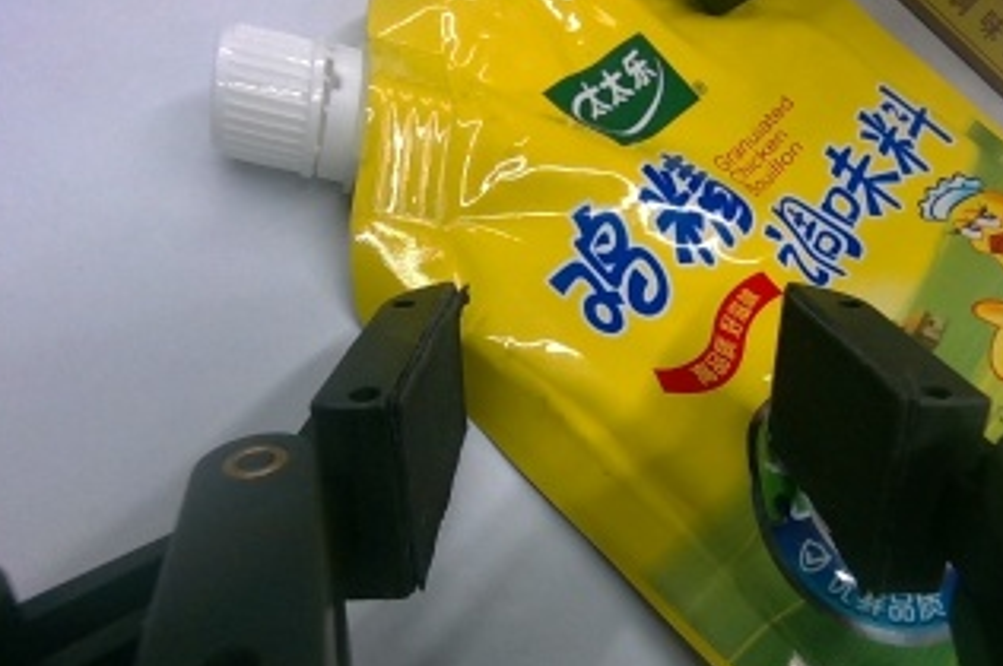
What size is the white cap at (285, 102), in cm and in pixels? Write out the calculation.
Physical size ≈ 2.3 cm
Edge pixels: (213, 87), (358, 118)
Size in the image = √((358 − 213)² + (118 − 87)²) = 148 px
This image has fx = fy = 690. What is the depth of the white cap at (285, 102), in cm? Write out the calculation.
Distance = focal length × physical size ÷ size in the image = 690 × 2.3 ÷ 148 = 10.7 cm
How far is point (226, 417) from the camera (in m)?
0.09
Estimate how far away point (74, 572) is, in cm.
7.9
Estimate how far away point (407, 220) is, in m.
0.10
